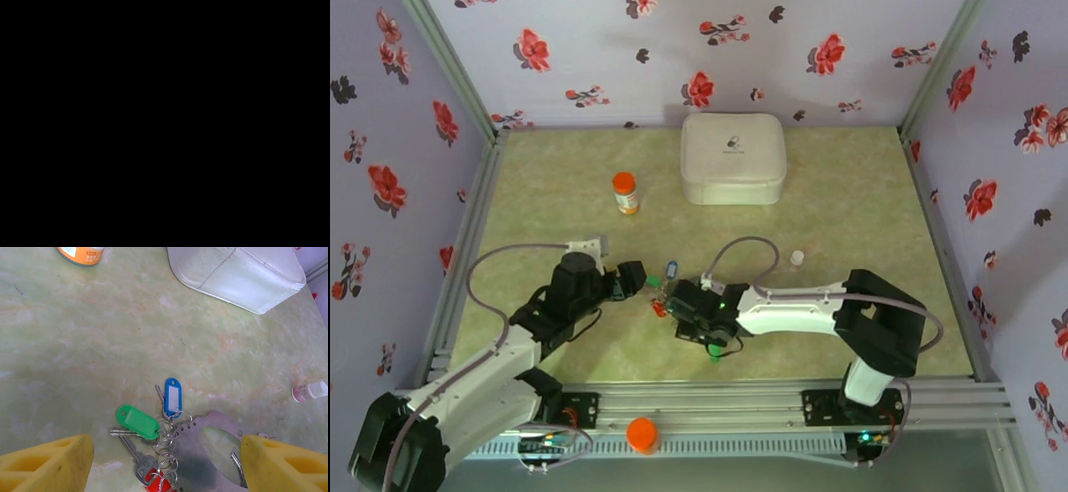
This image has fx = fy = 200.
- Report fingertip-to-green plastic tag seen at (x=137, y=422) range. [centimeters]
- The green plastic tag seen at (x=137, y=422) is 11.2 cm away.
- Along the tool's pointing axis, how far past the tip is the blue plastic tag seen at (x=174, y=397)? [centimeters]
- Approx. 12.0 cm.
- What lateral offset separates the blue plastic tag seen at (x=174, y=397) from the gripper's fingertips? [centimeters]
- Roughly 0.8 cm to the right.
